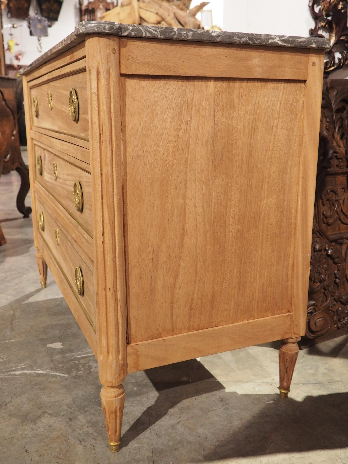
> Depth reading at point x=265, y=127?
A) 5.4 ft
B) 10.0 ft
A
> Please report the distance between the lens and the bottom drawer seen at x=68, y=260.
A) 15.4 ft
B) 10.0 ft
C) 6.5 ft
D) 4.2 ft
C
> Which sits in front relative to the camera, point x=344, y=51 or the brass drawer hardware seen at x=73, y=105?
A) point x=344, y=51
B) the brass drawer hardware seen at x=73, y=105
B
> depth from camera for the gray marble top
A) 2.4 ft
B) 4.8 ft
B
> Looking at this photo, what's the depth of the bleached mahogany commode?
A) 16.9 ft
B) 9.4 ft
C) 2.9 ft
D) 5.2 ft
D
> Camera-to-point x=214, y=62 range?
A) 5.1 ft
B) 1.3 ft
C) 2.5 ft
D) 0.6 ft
A
